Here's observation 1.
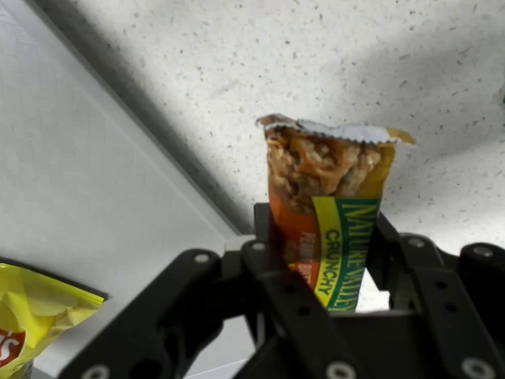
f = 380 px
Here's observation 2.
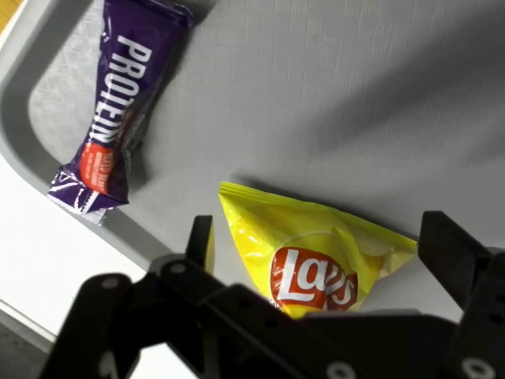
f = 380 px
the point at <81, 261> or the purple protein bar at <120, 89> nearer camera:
the purple protein bar at <120, 89>
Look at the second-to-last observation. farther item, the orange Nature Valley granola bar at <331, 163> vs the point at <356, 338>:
the orange Nature Valley granola bar at <331, 163>
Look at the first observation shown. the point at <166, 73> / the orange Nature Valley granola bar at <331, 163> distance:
11.1 cm
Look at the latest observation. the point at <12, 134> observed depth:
24.6 cm
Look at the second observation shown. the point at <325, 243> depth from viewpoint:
21.6 cm
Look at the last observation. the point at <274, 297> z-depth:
20.5 cm
